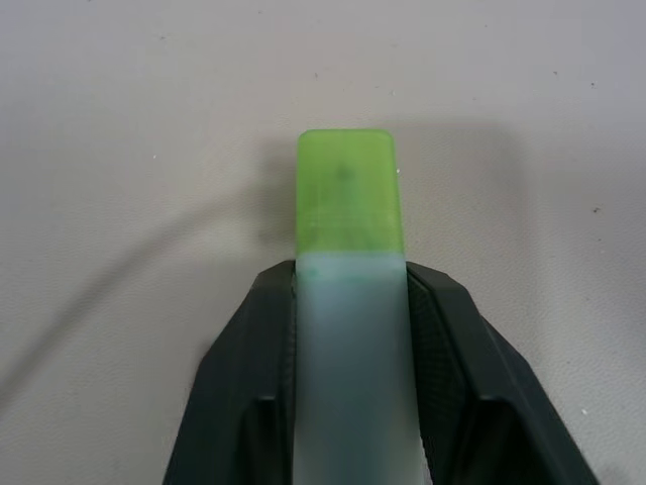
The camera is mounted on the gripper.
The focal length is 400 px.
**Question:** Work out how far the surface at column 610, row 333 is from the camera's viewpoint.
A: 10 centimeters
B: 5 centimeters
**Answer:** A

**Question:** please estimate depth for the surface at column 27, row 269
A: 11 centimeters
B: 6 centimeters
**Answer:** A

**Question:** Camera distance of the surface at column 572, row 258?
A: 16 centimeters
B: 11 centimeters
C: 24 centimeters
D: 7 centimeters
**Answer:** B

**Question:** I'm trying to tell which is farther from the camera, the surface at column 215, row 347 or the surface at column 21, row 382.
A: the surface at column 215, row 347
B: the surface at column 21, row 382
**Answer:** B

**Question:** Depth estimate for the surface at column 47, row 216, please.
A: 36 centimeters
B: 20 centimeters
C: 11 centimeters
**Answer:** C

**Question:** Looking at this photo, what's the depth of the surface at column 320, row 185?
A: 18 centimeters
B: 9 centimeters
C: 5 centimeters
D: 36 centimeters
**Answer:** B

